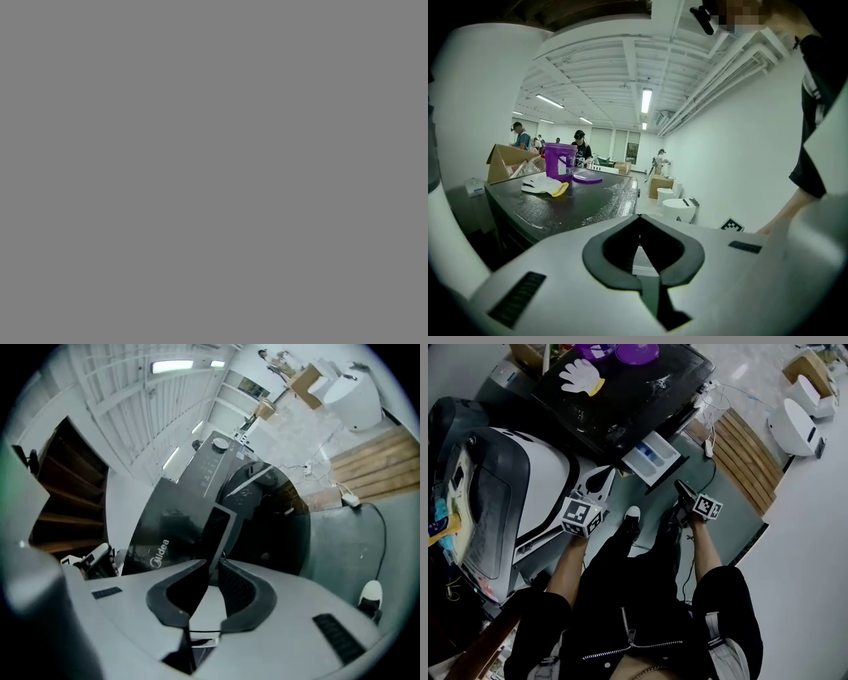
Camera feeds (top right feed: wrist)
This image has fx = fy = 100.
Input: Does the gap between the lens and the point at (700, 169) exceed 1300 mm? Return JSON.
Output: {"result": true}
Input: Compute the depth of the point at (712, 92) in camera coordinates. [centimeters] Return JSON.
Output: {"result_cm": 132.5}
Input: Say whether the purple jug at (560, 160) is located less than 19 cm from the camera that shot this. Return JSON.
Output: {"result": false}
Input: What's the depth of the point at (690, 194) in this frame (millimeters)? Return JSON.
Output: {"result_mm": 2126}
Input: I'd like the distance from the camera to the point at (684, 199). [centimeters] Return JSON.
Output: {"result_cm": 198.6}
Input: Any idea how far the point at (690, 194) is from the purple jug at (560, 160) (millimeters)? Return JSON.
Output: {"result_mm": 2431}
